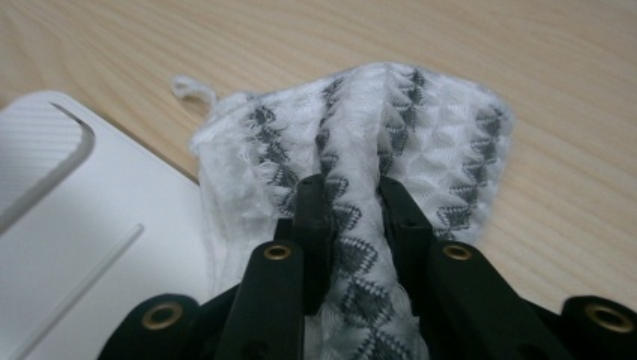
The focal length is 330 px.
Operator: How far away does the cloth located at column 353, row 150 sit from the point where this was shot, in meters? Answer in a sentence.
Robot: The camera is separated from the cloth located at column 353, row 150 by 0.087 m.
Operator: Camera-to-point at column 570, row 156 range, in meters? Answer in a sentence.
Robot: Seen from the camera, the point at column 570, row 156 lies at a depth of 0.147 m.
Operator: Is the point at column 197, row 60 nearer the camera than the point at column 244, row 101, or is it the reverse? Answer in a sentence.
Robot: Between the point at column 197, row 60 and the point at column 244, row 101, the lens is nearest to the point at column 244, row 101.
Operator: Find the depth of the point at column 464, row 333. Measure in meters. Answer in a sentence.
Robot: Measured from the camera, the point at column 464, row 333 is 0.052 m away.
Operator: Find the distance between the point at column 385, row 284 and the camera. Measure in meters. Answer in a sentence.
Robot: The camera sees the point at column 385, row 284 at a depth of 0.069 m.
